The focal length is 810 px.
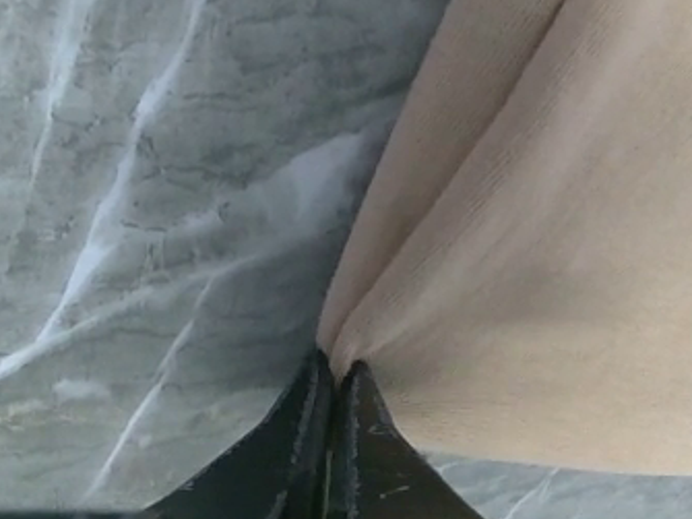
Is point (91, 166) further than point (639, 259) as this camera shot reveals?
No

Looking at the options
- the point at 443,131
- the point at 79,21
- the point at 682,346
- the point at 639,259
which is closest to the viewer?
the point at 79,21

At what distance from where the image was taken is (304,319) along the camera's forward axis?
14.2cm

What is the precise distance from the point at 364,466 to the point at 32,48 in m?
0.07

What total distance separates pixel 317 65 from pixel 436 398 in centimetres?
7.5

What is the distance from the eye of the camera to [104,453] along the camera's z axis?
0.499ft

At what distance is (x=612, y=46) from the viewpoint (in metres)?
0.11

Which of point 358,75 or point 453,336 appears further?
point 453,336

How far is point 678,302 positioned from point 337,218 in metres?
0.07

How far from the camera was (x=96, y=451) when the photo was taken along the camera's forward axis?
15.1 centimetres

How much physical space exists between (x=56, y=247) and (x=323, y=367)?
0.153 feet

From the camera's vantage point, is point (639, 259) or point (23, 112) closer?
point (23, 112)

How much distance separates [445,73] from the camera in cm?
11.5

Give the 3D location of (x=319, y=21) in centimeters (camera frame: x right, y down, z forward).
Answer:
(-0.3, -3.1, 10.8)

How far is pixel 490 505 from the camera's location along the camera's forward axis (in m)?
0.20

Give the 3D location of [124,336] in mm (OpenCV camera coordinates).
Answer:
(-37, 13, 135)

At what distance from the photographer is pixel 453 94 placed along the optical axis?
0.385 ft

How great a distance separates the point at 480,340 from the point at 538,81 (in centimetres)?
5.4

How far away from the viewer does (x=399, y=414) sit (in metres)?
0.16

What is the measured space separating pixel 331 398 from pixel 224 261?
0.091ft

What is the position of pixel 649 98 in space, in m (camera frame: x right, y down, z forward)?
(0.047, -0.025, 0.124)

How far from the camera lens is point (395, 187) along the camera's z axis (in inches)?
4.92

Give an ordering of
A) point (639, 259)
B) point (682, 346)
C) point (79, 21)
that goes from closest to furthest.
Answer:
point (79, 21), point (639, 259), point (682, 346)
